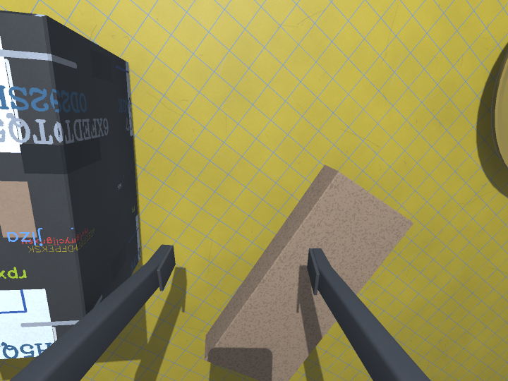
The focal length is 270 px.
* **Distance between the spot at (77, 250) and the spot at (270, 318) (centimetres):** 14.7 cm
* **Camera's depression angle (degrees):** 72°
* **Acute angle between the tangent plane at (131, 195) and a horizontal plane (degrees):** 90°
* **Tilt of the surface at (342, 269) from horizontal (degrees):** 0°
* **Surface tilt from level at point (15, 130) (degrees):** 0°
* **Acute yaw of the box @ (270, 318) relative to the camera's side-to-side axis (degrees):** 57°
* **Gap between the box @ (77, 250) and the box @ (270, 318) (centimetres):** 8.0 cm
